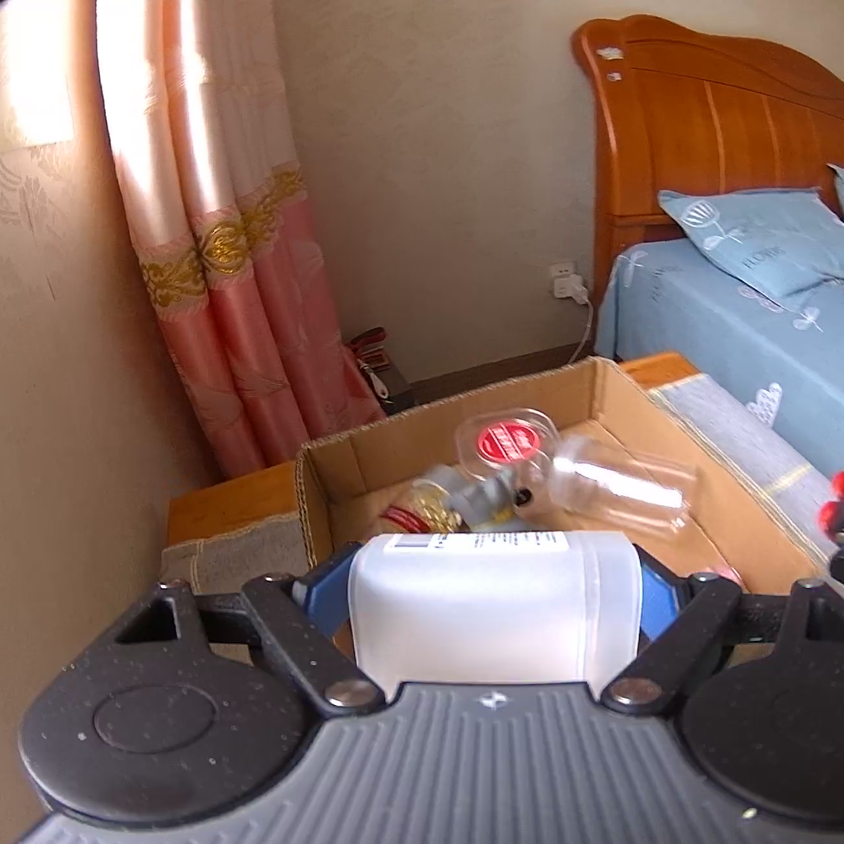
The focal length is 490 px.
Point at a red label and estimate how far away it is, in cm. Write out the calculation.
Location: (507, 441)
Edge pixels: (477, 448), (539, 434)
Apparent span = √((539 - 477)² + (448 - 434)²) = 64 px
Physical span ≈ 4.5 cm
Depth = focal length × physical span / apparent span = 490 × 4.5 / 64 = 34.5 cm
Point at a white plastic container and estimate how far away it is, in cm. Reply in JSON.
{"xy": [442, 608], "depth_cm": 11.4}
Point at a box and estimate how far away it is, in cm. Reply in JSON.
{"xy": [352, 472], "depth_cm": 34.7}
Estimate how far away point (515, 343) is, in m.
1.40
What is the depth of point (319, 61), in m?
0.76
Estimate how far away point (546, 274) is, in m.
1.30
